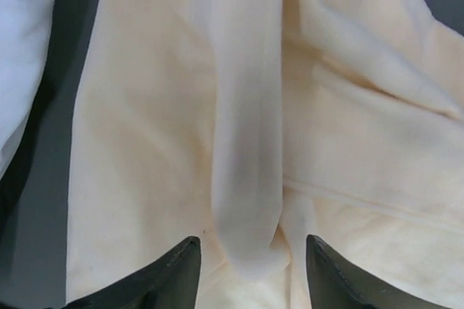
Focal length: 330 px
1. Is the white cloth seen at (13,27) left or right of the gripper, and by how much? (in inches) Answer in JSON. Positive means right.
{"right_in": -4.0}
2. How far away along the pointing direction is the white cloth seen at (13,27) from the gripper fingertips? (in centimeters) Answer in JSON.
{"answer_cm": 6.4}
